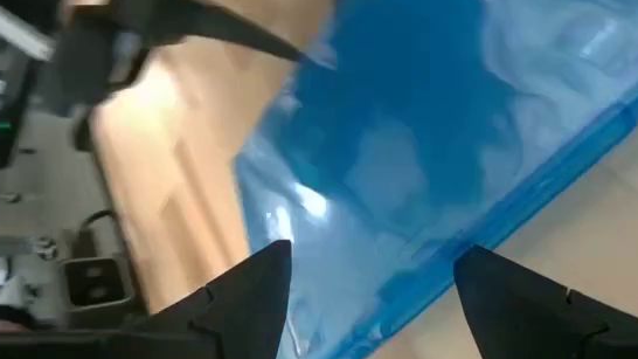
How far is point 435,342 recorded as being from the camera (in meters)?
0.148

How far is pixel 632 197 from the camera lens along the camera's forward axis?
0.111 m

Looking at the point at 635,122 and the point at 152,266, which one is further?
the point at 152,266

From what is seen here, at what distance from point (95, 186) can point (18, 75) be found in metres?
0.335

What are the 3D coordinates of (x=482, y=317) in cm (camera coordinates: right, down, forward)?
(3.9, 3.3, 8.7)

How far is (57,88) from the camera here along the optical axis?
16.6 cm

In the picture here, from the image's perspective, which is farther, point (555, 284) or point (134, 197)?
point (134, 197)

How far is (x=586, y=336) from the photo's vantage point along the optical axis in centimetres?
5.6

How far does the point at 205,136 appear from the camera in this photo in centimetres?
27.1

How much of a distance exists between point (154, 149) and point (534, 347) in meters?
0.311

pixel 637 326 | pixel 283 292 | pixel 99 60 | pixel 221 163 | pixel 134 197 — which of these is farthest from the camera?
pixel 134 197

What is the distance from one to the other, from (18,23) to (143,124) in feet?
0.967

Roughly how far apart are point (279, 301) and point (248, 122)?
0.541 ft

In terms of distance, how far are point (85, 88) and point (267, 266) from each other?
0.450 ft

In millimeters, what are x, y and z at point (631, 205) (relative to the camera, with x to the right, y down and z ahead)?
(95, 8, 111)

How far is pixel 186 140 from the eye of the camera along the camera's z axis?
287mm

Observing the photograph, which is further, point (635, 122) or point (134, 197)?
point (134, 197)

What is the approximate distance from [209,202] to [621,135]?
0.734 ft

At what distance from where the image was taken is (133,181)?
338mm

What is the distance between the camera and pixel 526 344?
70 millimetres

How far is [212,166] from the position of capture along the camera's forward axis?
10.31 inches

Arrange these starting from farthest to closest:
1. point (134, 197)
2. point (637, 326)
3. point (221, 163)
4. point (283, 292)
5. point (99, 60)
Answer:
point (134, 197), point (221, 163), point (99, 60), point (283, 292), point (637, 326)

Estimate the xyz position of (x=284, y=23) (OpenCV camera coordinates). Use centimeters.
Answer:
(-2.0, -9.1, 22.8)
